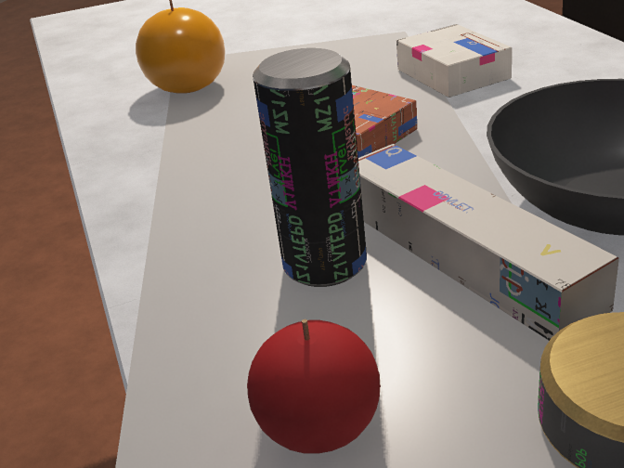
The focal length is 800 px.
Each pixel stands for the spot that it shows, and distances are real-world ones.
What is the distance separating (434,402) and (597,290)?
0.353ft

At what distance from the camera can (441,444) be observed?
0.368 m

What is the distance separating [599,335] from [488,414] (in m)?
0.065

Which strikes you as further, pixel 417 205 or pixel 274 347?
pixel 417 205

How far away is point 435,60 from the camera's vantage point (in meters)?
0.699

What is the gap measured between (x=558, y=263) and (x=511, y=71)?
34.7 cm

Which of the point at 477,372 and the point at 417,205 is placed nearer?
the point at 477,372

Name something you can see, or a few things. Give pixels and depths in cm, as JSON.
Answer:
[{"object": "box", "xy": [454, 59], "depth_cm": 69.2}, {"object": "can", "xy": [312, 163], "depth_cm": 43.3}]

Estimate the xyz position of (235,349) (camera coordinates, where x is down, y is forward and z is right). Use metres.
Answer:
(0.064, 0.443, -0.042)

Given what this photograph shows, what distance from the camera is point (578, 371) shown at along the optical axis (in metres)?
0.348

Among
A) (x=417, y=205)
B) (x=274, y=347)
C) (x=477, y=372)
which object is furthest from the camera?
(x=417, y=205)

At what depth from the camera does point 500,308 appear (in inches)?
17.46

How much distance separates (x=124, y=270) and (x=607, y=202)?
302 mm

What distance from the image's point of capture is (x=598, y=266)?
40.7 centimetres

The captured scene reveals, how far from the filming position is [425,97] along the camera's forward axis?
0.704 m

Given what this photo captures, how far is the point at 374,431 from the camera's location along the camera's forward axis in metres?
0.380

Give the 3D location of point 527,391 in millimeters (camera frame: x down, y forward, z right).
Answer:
(78, 390, 107)

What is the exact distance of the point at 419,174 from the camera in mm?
511
